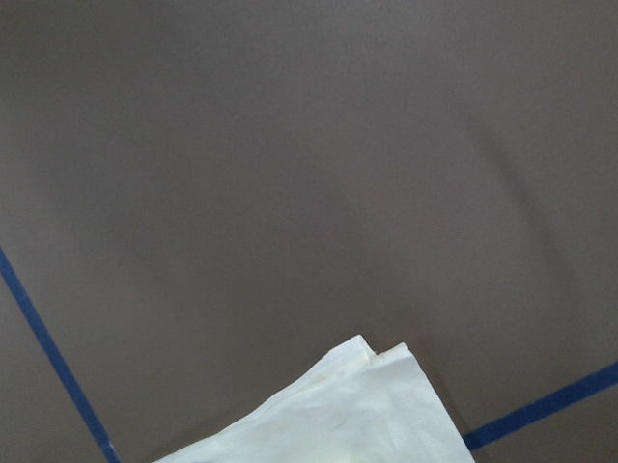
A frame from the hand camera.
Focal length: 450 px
Operator: Give the depth of the point at column 553, row 225 relative to the camera.
Robot: 22.7 cm.
Operator: the depth at the point at column 578, row 362?
Robot: 22.7 cm.
Operator: Say the depth of the point at column 59, row 228.
Robot: 28.8 cm.
Operator: In the actual world, the point at column 59, row 228 is how far from the point at column 525, row 281?
Robot: 28.1 cm.
Operator: which of the point at column 525, row 281 and the point at column 178, row 431 does the camera see from farther away
Robot: The point at column 178, row 431.
